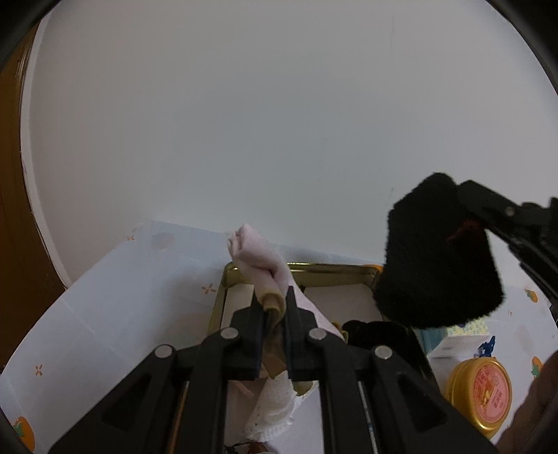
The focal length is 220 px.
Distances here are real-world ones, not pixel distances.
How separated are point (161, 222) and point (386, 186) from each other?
0.422 metres

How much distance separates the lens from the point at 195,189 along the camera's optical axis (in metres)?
0.349

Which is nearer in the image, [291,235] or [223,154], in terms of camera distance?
[223,154]

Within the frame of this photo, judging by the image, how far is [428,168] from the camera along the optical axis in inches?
9.68

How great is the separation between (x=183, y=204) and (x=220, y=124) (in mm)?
166

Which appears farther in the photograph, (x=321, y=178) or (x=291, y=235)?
(x=291, y=235)

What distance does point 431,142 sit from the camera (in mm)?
223

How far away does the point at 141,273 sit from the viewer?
0.270m

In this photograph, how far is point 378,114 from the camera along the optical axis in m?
0.228

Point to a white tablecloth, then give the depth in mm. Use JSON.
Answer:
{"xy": [115, 297], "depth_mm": 223}

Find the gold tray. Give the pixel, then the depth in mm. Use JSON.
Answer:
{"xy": [223, 279], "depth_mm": 218}

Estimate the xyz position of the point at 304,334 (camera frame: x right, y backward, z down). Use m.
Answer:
(0.012, -0.080, 0.038)

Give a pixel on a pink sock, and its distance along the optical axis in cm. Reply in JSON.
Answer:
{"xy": [260, 260], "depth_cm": 10.8}

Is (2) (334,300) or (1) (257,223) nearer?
(2) (334,300)

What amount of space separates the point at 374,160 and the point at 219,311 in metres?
0.275

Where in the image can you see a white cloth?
(276, 412)

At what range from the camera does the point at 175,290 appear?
10.02 inches

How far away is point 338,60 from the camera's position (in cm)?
19.8

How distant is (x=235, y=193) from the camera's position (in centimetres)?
33.9

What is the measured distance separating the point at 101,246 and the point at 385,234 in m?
0.758

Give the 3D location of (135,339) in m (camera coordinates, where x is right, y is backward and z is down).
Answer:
(-0.153, -0.181, 0.111)
